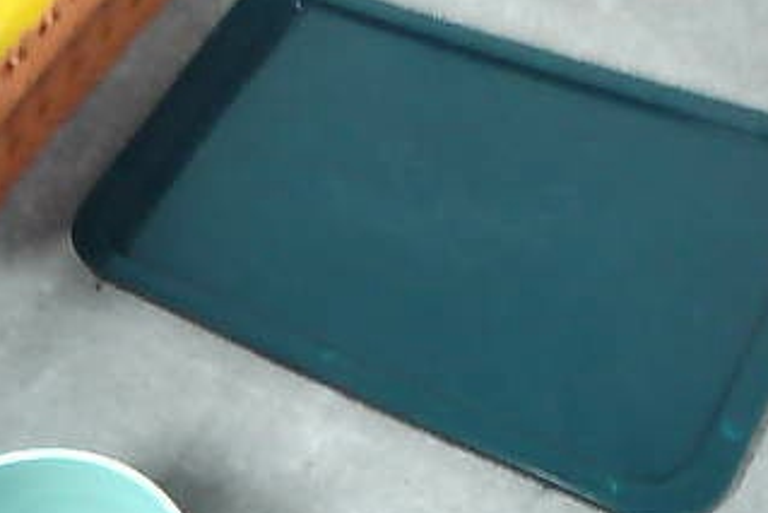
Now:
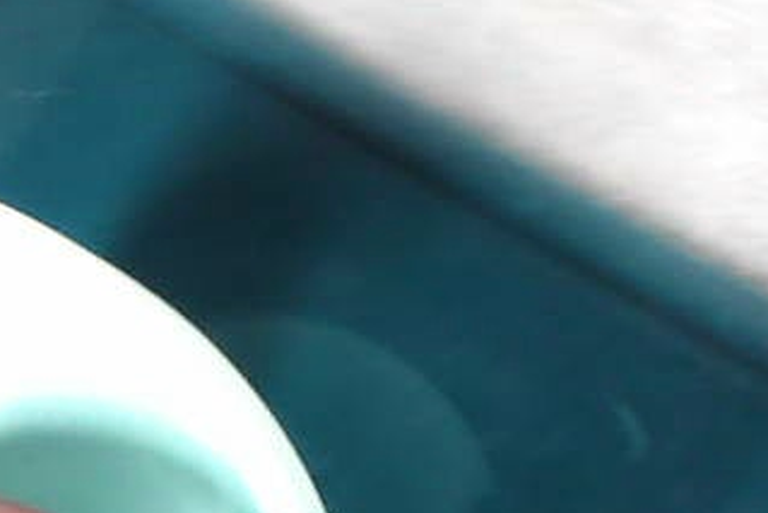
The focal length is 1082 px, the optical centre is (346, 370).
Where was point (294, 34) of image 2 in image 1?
[429, 17]
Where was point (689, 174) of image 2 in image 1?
[614, 49]
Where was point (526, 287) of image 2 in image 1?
[544, 93]
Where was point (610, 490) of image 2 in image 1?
[592, 162]
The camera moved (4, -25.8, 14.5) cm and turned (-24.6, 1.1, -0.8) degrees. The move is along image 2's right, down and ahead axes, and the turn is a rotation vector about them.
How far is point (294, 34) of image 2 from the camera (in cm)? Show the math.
Match in image 1: (429, 17)
Lens distortion: small
Without the rotation = (429, 17) rotated by (24.6, -1.1, 0.8) degrees = (439, -624)
Parallax in y = -624 - 34 = -658 px
Pixels from centre = -624 - 370 = -994 px
Depth = (focal length * move down - pixels from centre * move ahead) / parallax = (1082 * (-25.8) - (-994) * 14.5) / (-658) = (-27915.6 - (-14413)) / (-658) = -13502.6 / (-658) = 20.5 cm
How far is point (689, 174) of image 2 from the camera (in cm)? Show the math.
Match in image 1: (614, 49)
Lens distortion: small
Without the rotation = (614, 49) rotated by (24.6, -1.1, 0.8) degrees = (670, -565)
Parallax in y = -565 - 174 = -739 px
Pixels from centre = -565 - 370 = -935 px
Depth = (focal length * move down - pixels from centre * move ahead) / parallax = (1082 * (-25.8) - (-935) * 14.5) / (-739) = (-27915.6 - (-13557.5)) / (-739) = -14358.1 / (-739) = 19.4 cm
